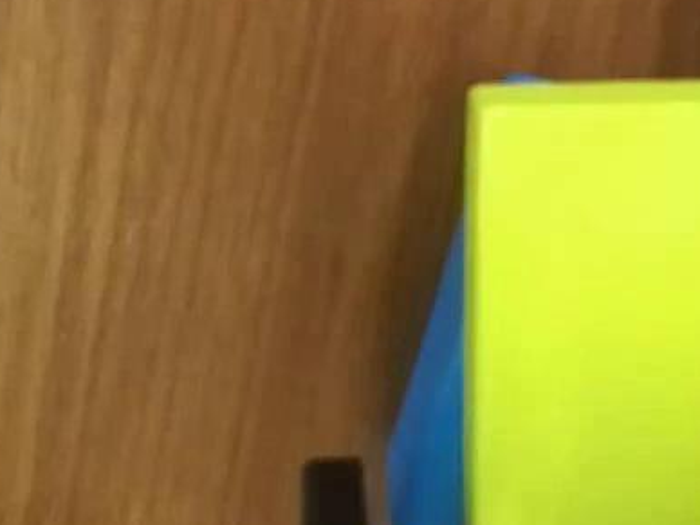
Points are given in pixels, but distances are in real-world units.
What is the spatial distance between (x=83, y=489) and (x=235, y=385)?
0.029 m

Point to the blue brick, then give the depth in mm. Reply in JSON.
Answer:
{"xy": [432, 464], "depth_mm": 180}

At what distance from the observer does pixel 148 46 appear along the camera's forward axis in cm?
18.1

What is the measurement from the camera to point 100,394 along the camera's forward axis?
0.641 feet

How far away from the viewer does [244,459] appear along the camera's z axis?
0.198 meters

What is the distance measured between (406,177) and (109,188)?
41 mm

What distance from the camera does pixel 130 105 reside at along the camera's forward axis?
18.3cm

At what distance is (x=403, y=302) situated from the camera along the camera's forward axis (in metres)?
0.191

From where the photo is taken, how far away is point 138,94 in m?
0.183

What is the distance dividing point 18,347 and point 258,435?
0.037 meters

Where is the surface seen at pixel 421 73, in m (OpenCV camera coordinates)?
(0.010, -0.025, 0.182)

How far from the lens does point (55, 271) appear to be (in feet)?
0.624

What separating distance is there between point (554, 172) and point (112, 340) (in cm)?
7.6

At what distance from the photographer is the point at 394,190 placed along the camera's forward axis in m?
0.186

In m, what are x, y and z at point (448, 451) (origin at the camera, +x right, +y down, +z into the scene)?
(0.013, 0.026, 0.178)

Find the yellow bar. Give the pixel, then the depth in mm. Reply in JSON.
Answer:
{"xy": [612, 284], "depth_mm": 149}
